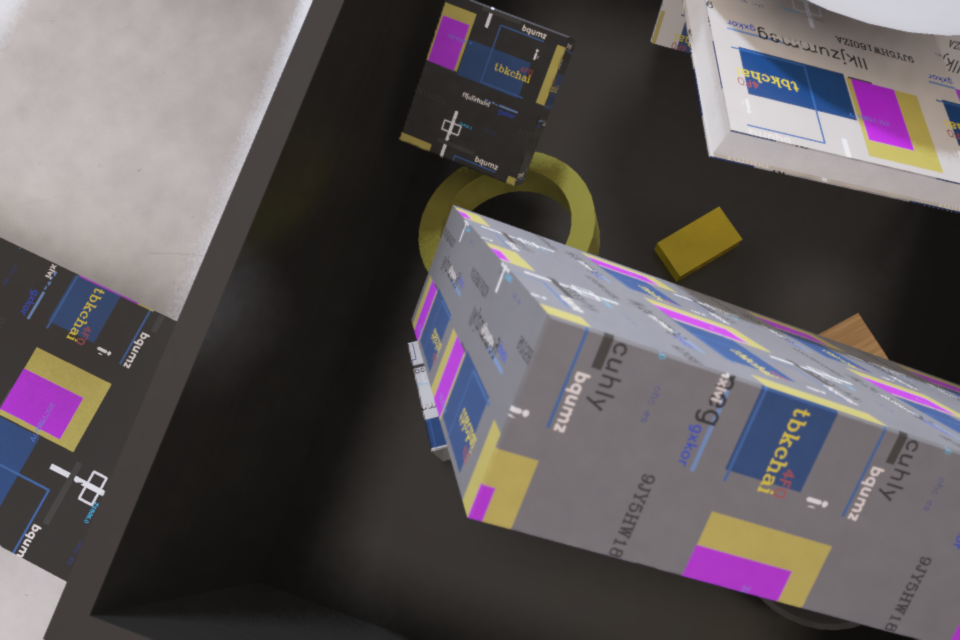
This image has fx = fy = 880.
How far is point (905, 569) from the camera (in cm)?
24.5
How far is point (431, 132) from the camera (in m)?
0.493
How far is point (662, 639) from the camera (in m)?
0.522
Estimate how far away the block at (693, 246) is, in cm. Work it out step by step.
True size ~ 5.0 cm
Endpoints: (665, 263), (731, 224)
Apparent size = sqrt((731 - 665)**2 + (263 - 224)**2) = 77 px
Distance from the camera = focal length * true size / apparent size = 880 * 5.0 / 77 = 57.1 cm
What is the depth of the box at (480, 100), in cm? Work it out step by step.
True size ~ 8.3 cm
Endpoints: (457, 162), (512, 16)
Apparent size = sqrt((512 - 457)**2 + (162 - 16)**2) = 156 px
Distance from the camera = focal length * true size / apparent size = 880 * 8.3 / 156 = 46.8 cm
